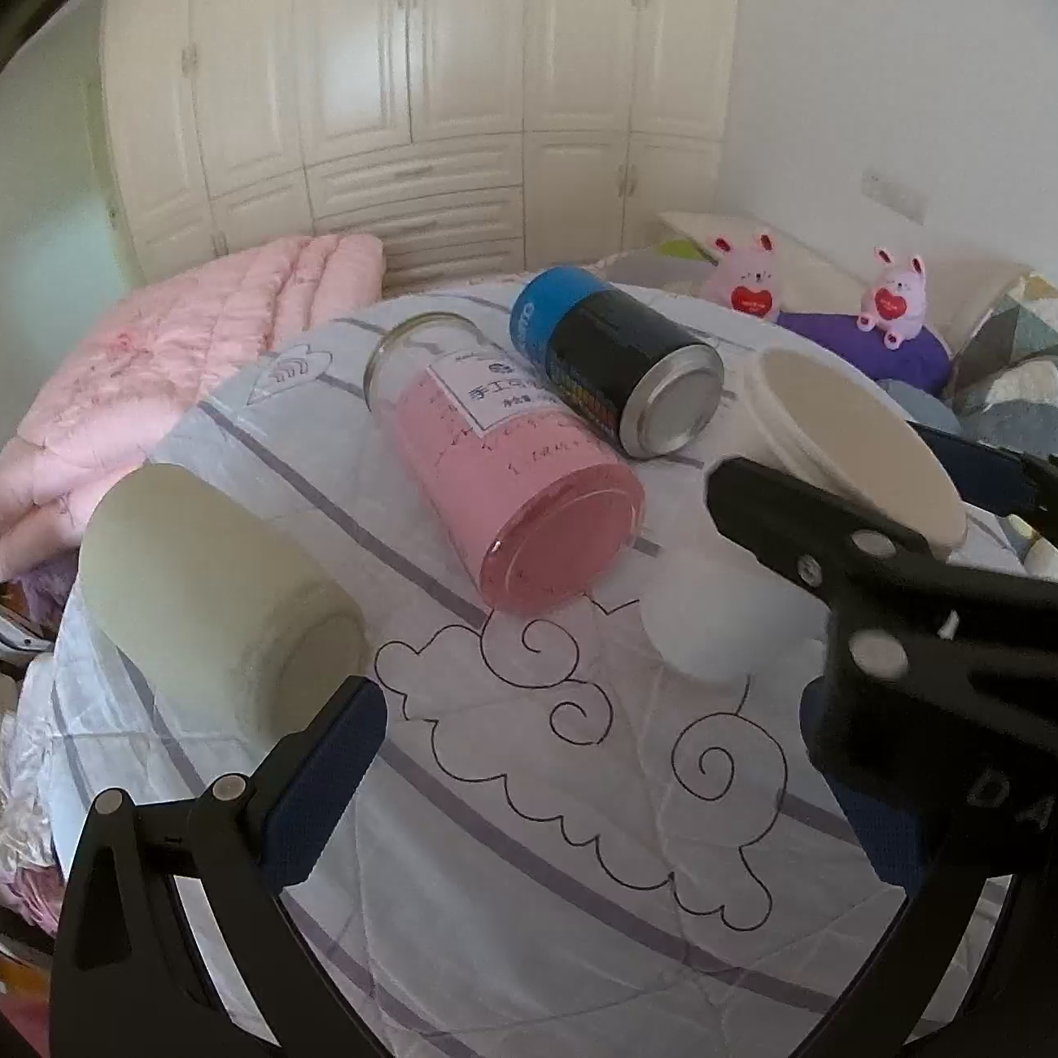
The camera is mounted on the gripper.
Prompt: What gripper opening do I need for the pink bottle near (539, 504)? Roughly is fine.
Response: 58 mm

Prompt: Check which of the pink bottle near (539, 504) and the pink quilt near (186, 332) is farther from the camera.
Response: The pink quilt

Prompt: How far apart, point to point, are the blue cap near (548, 299) and the pink bottle near (539, 504)? Roughly is fine.
Response: 153 mm

